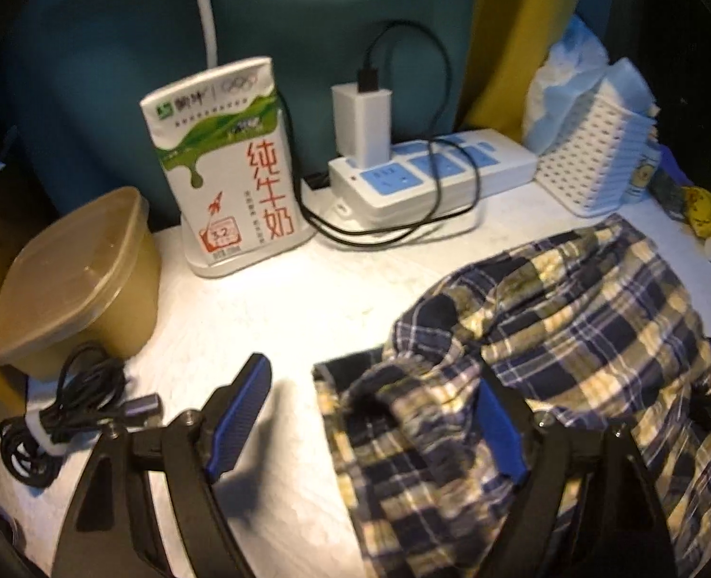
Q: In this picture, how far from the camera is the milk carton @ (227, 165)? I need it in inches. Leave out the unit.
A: 5.0
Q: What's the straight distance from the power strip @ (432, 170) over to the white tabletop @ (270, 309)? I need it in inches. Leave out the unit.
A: 5.7
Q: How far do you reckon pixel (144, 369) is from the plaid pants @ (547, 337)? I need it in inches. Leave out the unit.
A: 8.6
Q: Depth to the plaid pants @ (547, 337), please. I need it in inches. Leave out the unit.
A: 4.5
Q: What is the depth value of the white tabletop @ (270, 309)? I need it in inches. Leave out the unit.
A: 6.3
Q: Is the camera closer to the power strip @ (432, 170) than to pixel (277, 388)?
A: no
